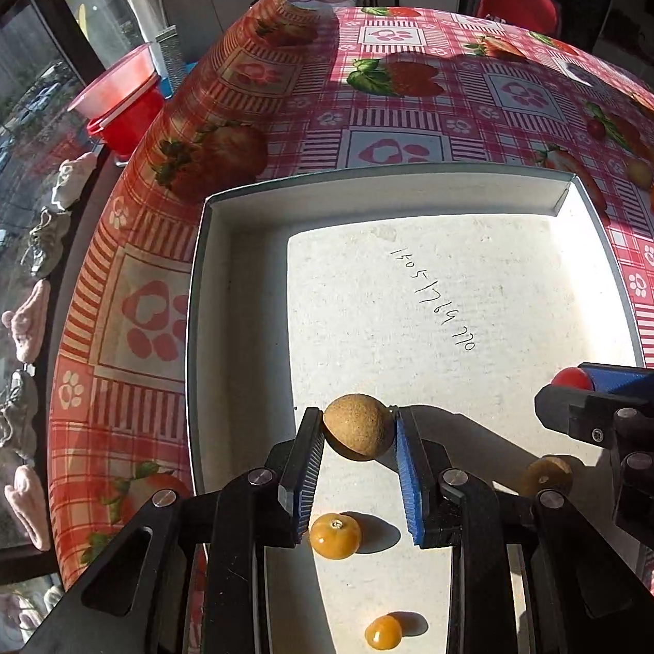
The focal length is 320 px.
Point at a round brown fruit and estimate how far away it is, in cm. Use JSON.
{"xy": [359, 426], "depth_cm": 10.5}
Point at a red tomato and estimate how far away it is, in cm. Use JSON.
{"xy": [572, 377], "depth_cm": 11.4}
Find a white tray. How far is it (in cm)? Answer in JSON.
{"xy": [308, 309], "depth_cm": 15.7}
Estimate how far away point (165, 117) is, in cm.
14.2
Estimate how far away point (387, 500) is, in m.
0.132
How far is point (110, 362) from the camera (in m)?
0.127
